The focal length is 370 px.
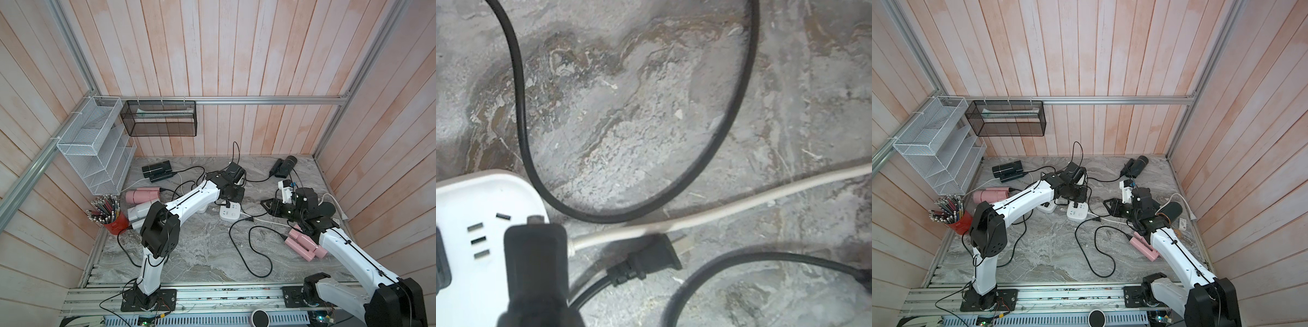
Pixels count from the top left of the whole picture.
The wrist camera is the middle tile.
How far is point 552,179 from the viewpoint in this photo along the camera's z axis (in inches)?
8.37

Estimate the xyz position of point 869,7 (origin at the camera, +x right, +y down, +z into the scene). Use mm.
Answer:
(148, -109, 320)

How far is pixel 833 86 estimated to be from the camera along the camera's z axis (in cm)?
30.8

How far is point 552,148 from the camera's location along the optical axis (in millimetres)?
211

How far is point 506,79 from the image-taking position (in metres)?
0.196

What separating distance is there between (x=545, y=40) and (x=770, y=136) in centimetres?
16.3

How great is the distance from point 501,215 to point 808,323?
226 mm

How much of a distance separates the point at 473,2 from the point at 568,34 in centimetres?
5.8

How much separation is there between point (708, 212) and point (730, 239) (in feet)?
0.090

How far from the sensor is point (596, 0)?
0.219 m

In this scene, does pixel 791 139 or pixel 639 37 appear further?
pixel 791 139

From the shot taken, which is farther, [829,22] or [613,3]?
[829,22]

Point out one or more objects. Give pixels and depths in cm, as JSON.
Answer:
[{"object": "white power strip", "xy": [455, 195], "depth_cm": 16.0}]

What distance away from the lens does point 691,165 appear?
0.257 meters

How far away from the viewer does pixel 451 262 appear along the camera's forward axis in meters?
0.161

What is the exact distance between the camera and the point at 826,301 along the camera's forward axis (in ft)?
1.020

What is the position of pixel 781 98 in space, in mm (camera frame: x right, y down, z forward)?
(80, -43, 287)

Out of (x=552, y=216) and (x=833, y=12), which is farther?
(x=833, y=12)
